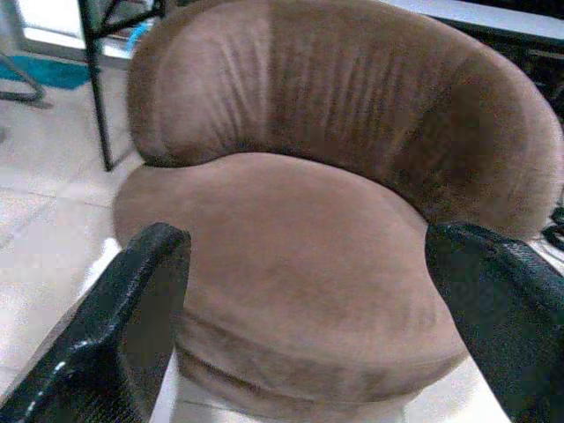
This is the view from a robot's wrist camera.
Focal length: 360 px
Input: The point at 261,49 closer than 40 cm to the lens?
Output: No.
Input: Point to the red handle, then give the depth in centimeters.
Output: No red handle in this image.
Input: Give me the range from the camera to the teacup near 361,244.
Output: Not in this picture.
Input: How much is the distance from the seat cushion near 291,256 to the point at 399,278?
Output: 18.4 cm.
